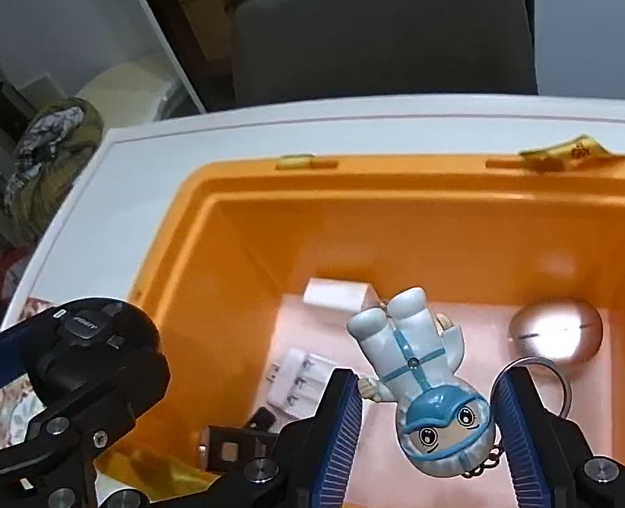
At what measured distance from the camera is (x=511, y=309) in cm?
30.6

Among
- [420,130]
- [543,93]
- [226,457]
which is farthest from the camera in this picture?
[543,93]

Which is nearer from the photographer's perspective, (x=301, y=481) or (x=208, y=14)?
(x=301, y=481)

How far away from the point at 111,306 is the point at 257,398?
0.204 m

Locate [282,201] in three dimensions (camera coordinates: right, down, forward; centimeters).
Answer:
(-1.8, -3.1, 27.8)

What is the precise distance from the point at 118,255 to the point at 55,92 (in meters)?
1.629

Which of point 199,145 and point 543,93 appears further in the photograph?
point 543,93

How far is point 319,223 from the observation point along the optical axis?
28.6 cm

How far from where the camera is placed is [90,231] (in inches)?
22.29

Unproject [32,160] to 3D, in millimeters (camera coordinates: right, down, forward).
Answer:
(-847, -267, 1191)

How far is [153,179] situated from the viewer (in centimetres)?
57.3

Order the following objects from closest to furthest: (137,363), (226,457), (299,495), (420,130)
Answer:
(299,495) < (137,363) < (226,457) < (420,130)

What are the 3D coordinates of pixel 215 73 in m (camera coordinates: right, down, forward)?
(-0.275, -0.469, 1.165)

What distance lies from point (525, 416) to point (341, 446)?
4.0 cm

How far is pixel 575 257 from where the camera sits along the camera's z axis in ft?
0.793

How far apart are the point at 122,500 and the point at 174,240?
212 millimetres

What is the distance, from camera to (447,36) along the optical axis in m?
0.481

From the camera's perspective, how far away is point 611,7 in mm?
616

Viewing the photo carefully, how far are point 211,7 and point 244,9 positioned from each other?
606mm

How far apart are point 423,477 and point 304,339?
13.8 cm

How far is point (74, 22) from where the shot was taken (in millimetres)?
1421

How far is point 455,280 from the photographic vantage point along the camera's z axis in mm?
299
